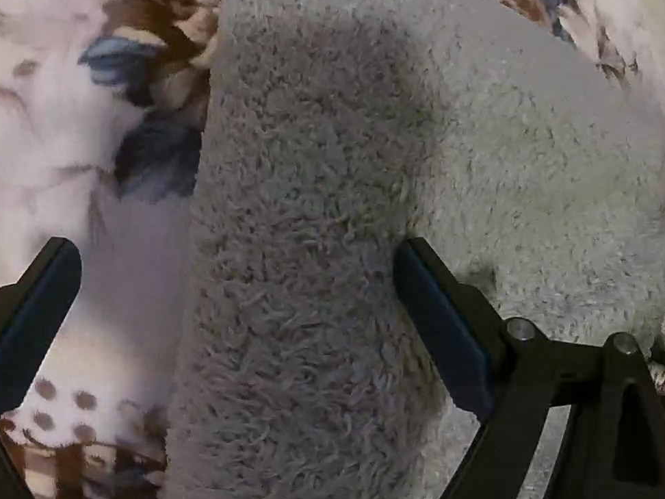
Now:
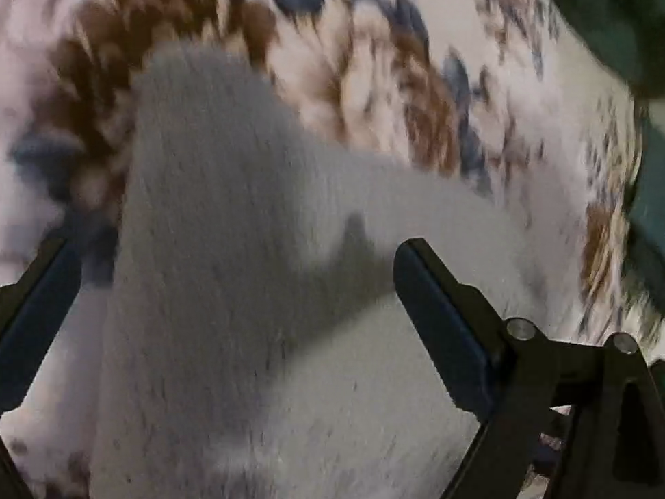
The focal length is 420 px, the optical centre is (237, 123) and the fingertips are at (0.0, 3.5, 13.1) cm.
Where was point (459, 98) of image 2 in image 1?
[548, 1]
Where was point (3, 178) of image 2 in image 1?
[75, 84]
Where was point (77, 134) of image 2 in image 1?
[156, 34]
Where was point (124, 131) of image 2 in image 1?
[207, 29]
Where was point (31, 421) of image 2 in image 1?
[100, 367]
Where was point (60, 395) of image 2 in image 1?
[135, 333]
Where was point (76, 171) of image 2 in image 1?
[156, 71]
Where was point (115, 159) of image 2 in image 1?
[198, 58]
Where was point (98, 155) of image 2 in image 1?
[180, 55]
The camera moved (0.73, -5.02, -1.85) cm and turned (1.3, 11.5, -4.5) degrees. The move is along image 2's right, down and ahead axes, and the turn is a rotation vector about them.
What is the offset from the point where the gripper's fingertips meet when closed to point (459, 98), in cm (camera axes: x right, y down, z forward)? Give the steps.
Same point in image 1: (548, 1)
Lens distortion: too large to triangulate
Depth ≈ 31.4 cm
Right of the camera ≈ 18.4 cm
Down from the camera ≈ -2.1 cm
From the fingertips = (right, down, depth) − fingertips = (18.4, -2.1, 31.4) − (0.0, 3.5, 13.1) = (18.4, -5.6, 18.3) cm
If I closed now, would that point be between the fingertips? no
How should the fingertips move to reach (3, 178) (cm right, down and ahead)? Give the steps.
Same point in image 1: (75, 84)
Lens distortion: too large to triangulate
Depth ≈ 19.0 cm
Right of the camera ≈ -12.0 cm
Down from the camera ≈ 2.9 cm
From the fingertips = (right, down, depth) − fingertips = (-12.0, 2.9, 19.0) − (0.0, 3.5, 13.1) = (-12.0, -0.6, 5.9) cm
If I closed now, would that point be between the fingertips? no
